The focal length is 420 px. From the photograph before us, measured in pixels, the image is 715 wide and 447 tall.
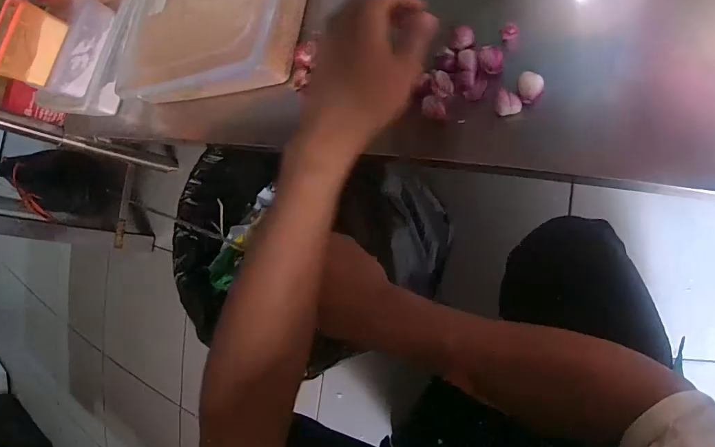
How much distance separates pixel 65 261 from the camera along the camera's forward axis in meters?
1.26

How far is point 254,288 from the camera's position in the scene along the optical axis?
0.28 metres

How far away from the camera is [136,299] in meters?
1.10

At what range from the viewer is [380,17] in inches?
10.97

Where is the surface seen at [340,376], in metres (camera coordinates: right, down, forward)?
(-0.036, 0.300, 0.790)

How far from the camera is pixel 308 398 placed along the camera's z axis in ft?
2.62

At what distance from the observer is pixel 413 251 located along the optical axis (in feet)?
1.54

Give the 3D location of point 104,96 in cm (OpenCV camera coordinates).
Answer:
(-41.8, -19.8, 57.9)

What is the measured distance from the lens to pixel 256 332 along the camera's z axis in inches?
11.06

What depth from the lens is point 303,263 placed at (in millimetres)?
280

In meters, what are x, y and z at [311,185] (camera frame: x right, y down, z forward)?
(-0.030, -0.024, 0.272)

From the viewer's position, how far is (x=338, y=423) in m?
0.80
